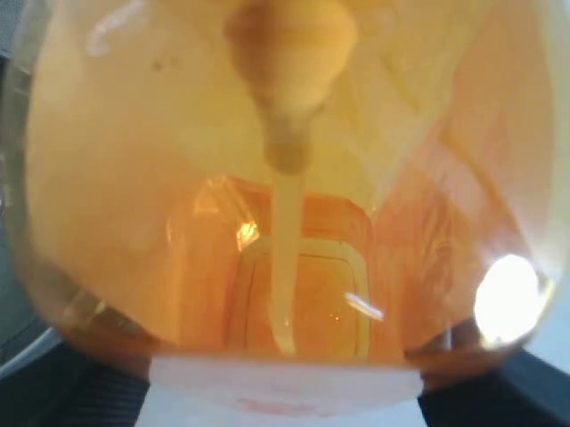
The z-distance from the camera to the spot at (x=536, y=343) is 0.31 metres.
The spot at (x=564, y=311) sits 0.33 metres from the camera.
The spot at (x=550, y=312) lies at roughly 0.33 metres from the camera.
